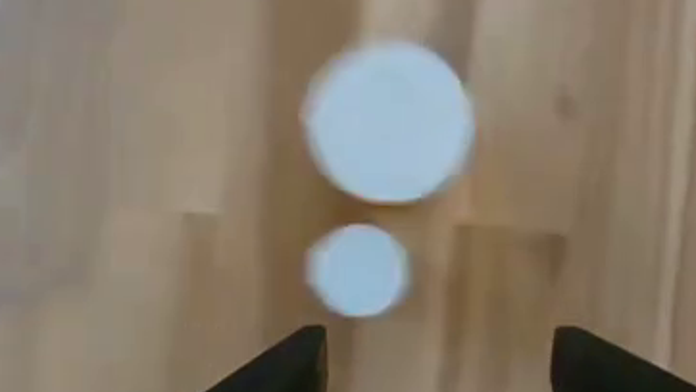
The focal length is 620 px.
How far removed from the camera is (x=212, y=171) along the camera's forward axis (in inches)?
9.62

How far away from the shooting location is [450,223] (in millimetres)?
240

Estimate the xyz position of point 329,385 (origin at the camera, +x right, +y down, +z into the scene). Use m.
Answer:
(-0.007, 0.073, 0.236)

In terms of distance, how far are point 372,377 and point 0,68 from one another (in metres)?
0.184

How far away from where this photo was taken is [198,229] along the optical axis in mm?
242

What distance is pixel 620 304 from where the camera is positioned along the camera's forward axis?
234 millimetres

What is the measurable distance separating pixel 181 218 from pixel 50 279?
0.055m

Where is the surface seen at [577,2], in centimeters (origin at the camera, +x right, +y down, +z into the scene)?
(9.1, -7.6, 24.6)

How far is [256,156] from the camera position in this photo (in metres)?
0.244

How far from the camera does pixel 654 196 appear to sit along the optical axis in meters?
0.238

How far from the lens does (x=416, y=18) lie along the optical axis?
24.8cm

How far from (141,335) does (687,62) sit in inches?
9.39

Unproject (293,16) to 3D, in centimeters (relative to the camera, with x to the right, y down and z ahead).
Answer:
(-2.0, -6.9, 24.9)

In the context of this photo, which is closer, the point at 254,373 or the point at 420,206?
the point at 254,373

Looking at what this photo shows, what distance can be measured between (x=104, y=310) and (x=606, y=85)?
0.213 m

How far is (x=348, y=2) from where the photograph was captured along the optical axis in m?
0.249

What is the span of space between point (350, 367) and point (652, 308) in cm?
12.1

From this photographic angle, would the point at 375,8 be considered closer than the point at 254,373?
No

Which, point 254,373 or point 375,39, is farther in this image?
point 375,39

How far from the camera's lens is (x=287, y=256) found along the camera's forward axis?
0.240 metres
